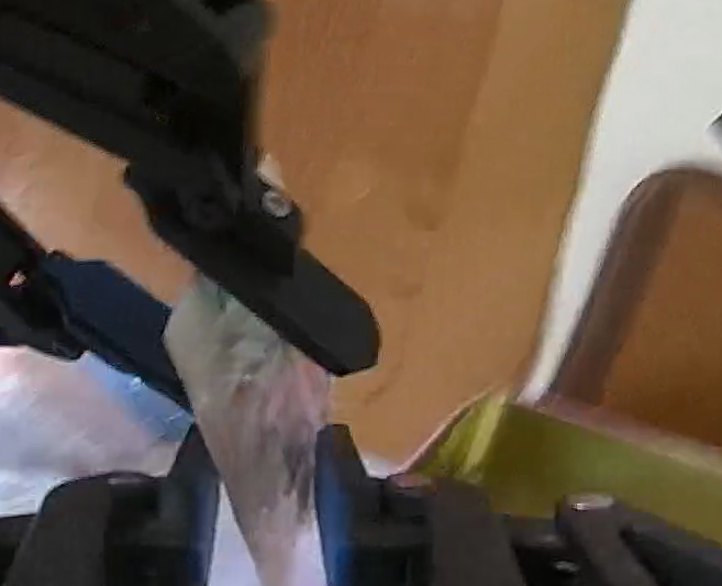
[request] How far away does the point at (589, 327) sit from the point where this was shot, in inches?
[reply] The camera is 22.1 inches from the point at (589, 327).
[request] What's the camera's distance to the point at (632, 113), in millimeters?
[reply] About 556 millimeters from the camera.
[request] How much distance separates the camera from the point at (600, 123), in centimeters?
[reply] Somewhere near 56.0 centimeters.
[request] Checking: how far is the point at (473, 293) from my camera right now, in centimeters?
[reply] Close to 58.4 centimeters.
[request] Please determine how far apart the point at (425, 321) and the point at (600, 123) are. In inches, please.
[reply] Around 7.5 inches.
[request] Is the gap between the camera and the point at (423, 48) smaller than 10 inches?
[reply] No.
